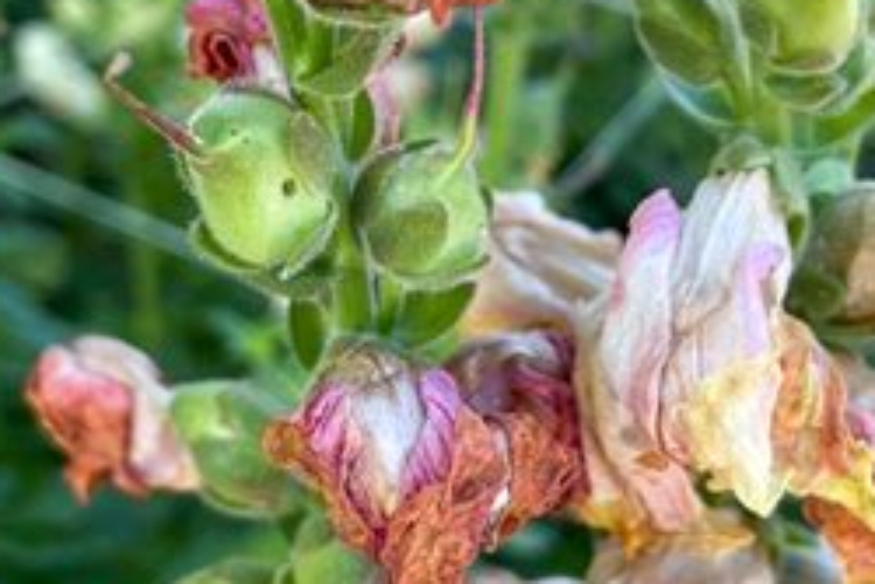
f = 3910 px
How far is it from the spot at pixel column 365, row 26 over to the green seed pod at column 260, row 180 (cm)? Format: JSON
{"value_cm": 1.2}
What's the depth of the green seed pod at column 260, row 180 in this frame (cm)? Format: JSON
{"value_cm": 23.3}
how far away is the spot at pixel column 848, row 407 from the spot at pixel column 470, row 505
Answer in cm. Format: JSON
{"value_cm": 2.8}
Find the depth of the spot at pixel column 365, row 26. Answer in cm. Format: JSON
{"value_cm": 22.9}
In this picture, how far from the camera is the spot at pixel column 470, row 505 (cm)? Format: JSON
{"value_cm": 23.5}
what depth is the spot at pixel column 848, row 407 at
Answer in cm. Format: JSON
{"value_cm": 25.0}
